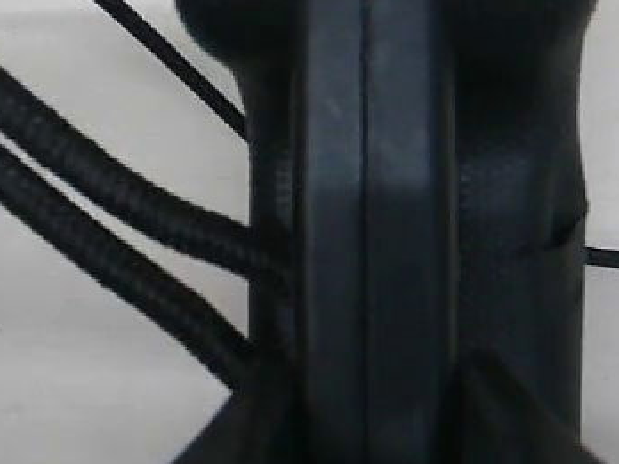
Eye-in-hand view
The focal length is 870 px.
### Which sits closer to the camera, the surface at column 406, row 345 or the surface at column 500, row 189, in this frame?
The surface at column 406, row 345

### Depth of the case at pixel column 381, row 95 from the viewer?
10.7 cm

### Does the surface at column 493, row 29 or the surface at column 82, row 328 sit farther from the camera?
The surface at column 82, row 328

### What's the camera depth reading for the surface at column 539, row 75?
12.1 cm

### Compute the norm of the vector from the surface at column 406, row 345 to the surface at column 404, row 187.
1.9 cm

